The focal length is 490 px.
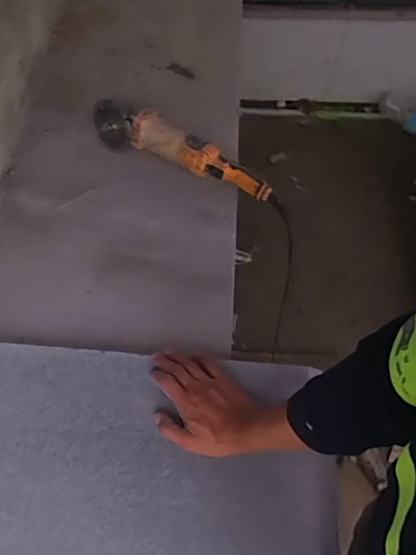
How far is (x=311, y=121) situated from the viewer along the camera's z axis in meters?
2.38

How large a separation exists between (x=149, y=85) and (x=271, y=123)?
45.43 inches

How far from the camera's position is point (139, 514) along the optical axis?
0.61 m

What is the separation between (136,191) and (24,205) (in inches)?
8.84

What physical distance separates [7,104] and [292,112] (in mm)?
1641

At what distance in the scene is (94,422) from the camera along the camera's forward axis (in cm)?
67.8

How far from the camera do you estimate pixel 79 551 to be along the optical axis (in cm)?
57.5

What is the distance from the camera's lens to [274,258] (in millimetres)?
1908

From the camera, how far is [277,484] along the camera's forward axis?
650 mm

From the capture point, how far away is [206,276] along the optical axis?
2.944 feet

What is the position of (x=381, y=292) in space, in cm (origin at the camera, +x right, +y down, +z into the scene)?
(61.5, 6.6, 188.6)

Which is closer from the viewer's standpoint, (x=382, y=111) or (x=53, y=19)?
(x=53, y=19)

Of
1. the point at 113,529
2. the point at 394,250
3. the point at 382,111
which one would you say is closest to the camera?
the point at 113,529

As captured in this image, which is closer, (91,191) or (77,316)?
(77,316)

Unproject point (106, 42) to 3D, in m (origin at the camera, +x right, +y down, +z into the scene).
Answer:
(-0.266, -0.592, 1.278)

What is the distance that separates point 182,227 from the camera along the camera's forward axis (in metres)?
0.94

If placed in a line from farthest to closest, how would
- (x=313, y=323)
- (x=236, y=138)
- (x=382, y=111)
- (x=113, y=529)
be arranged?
(x=382, y=111), (x=313, y=323), (x=236, y=138), (x=113, y=529)

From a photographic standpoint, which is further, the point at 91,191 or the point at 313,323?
the point at 313,323

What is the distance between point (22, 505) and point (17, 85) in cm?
86.9

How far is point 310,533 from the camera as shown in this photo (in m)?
0.62

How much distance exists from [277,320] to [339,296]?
0.28m

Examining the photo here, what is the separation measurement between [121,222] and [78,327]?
22.8cm

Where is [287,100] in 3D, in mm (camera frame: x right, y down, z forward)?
(350, -811, 2445)
